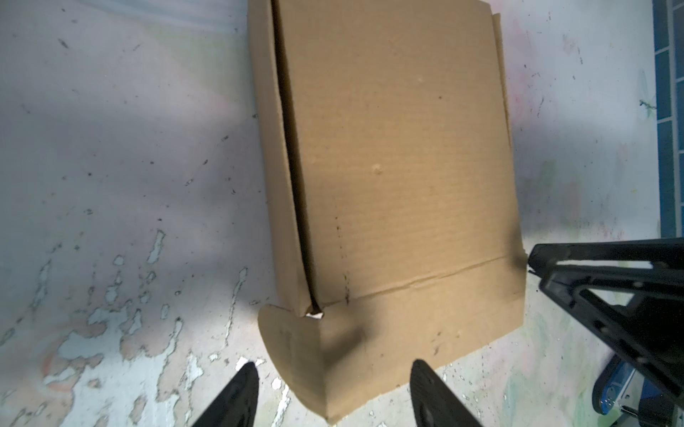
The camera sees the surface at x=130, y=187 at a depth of 0.123 metres.
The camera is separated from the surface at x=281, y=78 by 0.103 metres.
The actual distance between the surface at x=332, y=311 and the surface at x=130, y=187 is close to 0.118 metres.
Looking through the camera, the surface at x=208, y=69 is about 0.137 metres away.
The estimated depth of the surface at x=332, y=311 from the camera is 0.103 metres.
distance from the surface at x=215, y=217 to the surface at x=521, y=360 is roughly 0.328 metres
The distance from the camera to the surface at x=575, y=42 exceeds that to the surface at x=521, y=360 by 0.052 metres.
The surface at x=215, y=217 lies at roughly 0.138 metres from the camera.
